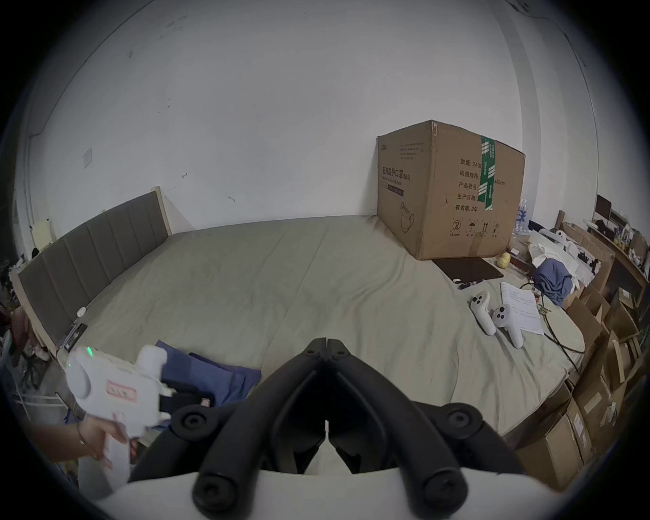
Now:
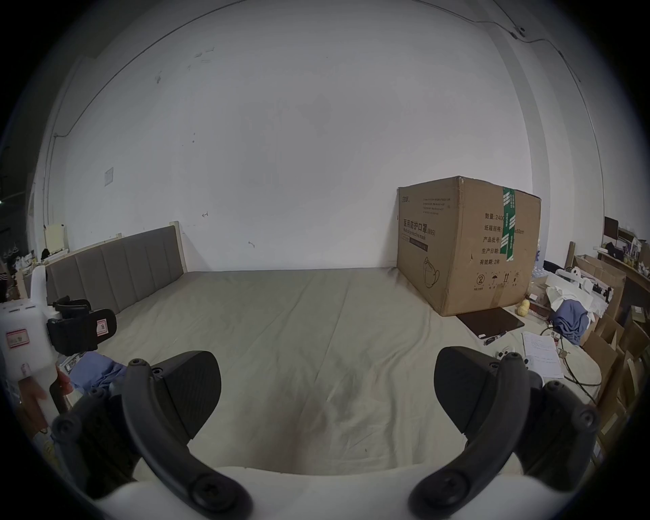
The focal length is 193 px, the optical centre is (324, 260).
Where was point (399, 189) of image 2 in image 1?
[378, 138]
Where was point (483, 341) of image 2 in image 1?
[458, 286]
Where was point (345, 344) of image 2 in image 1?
[316, 282]
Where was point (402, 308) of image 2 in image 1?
[376, 251]
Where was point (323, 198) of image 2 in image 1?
[300, 148]
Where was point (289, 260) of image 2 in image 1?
[269, 211]
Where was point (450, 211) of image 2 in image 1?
[423, 154]
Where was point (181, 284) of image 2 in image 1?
[166, 246]
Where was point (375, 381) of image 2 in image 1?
[343, 316]
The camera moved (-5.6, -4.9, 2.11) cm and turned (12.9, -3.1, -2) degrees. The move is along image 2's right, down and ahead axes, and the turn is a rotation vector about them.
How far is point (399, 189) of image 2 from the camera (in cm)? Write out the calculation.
Same point in image 1: (378, 138)
Lens distortion: too large to triangulate
Estimated depth ~ 104.3 cm
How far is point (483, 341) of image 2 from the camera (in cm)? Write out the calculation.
Same point in image 1: (458, 286)
Lens distortion: too large to triangulate
Estimated depth ~ 42.8 cm
